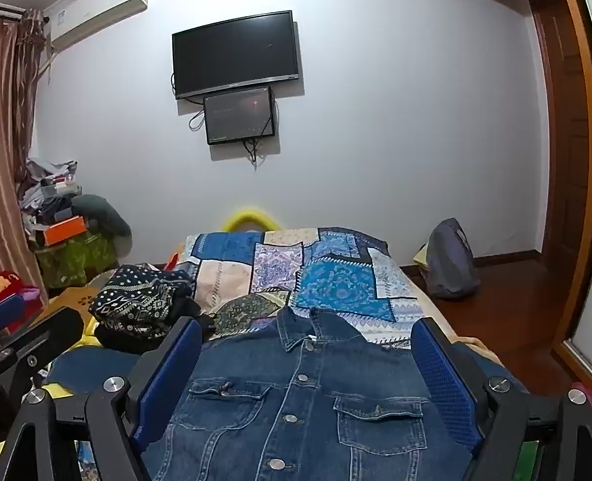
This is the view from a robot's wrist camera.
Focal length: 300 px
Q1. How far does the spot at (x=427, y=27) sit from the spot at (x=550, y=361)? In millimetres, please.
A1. Best guess: 1893 millimetres.

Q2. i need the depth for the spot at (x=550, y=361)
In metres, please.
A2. About 0.887 metres from the camera.

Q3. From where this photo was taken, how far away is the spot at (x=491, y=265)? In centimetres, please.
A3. 181.6 centimetres.

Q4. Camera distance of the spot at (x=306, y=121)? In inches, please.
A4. Looks like 62.6 inches.

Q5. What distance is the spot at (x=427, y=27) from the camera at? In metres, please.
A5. 1.361 metres.

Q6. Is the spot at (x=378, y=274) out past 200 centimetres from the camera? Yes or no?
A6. No.

